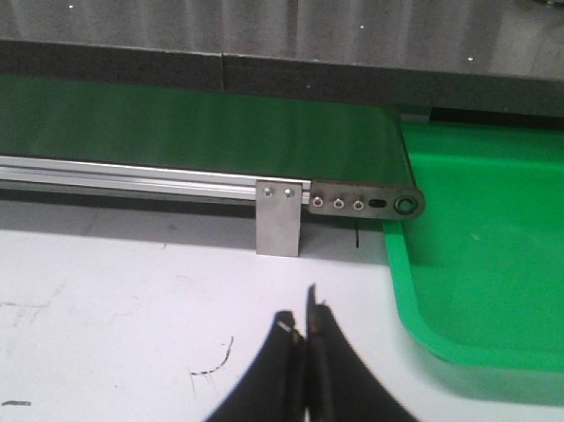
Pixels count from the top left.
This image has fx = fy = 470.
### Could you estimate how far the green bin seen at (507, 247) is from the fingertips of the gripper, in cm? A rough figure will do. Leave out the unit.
32

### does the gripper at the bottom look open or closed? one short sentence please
the gripper looks closed, with its fingers together.

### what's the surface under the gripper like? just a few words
white surface with dark scuff marks

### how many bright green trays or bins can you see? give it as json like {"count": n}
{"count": 1}

